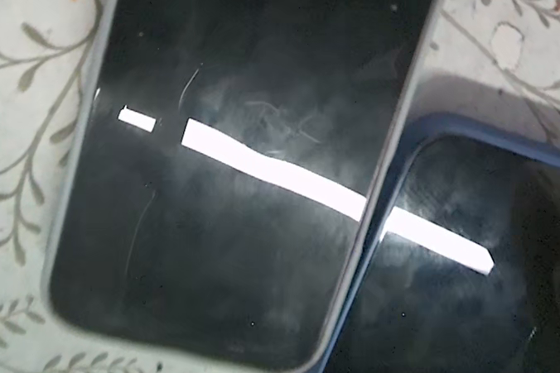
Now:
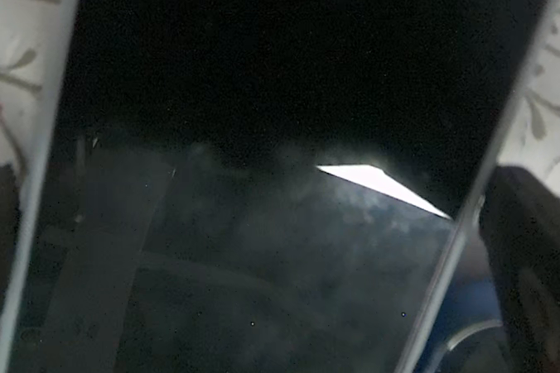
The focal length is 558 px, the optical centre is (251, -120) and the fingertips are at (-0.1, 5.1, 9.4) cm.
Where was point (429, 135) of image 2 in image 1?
out of view
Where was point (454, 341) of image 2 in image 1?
[418, 154]
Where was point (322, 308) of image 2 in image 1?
[318, 118]
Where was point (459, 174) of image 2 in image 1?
[417, 9]
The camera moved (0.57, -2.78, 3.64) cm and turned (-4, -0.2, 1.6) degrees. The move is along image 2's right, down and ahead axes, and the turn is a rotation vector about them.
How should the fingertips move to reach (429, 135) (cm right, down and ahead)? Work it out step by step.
Match in image 1: out of view, so can't triangulate
Depth by eye ~ 9.2 cm
Right of the camera ~ 3.0 cm
Down from the camera ~ 4.0 cm
From the fingertips = (right, down, depth) - fingertips = (3.0, 4.0, 9.2) - (-0.1, 5.1, 9.4) = (3.1, -1.1, -0.2) cm
Would the fingertips close on that exact spot? maybe
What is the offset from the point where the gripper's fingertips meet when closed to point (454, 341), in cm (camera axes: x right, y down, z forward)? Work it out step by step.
Match in image 1: (418, 154)
Lens distortion: small
With the camera's turn undone = (418, 154) rotated by (4, 0.2, -1.6) degrees = (422, 103)
Parallax in y = 103 - 341 = -238 px
Pixels from centre = 103 - (-120) = 223 px
Depth = (focal length * move down - pixels from centre * move ahead) / parallax = (558 * (-2.78) - 223 * 3.64) / (-238) = (-1551.24 - 811.72) / (-238) = -2362.96 / (-238) = 9.9 cm
Right of the camera ~ 3.7 cm
Down from the camera ~ 7.7 cm
From the fingertips = (right, down, depth) - fingertips = (3.7, 7.7, 9.9) - (-0.1, 5.1, 9.4) = (3.8, 2.6, 0.5) cm
Would the fingertips close on that exact spot? no
